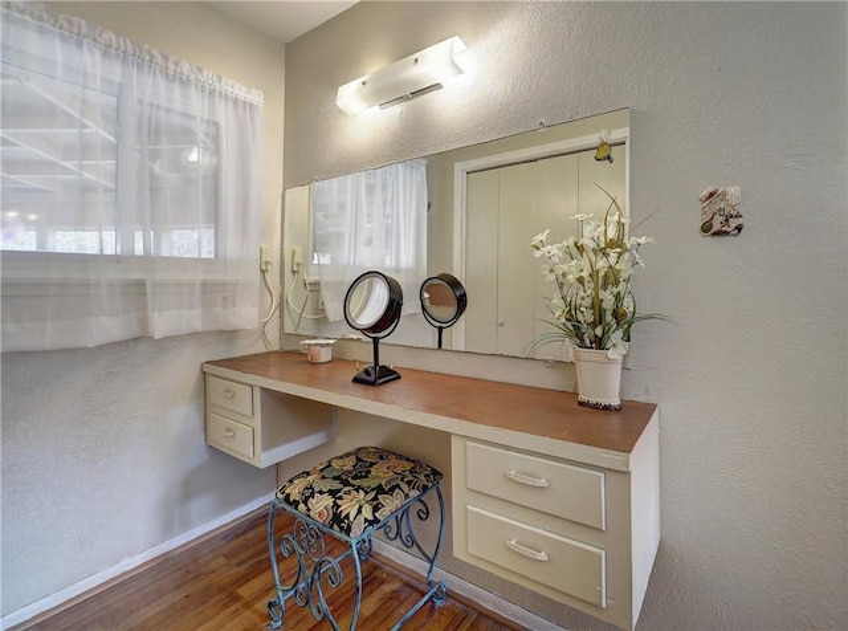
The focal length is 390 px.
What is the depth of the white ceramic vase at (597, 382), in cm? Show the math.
Endpoints: (597, 350), (597, 408)
Actual span: about 15.4 cm
Span in the image = 408 - 350 = 58 px
Depth = focal length * actual span / span in the image = 390 * 15.4 / 58 = 103.6 cm
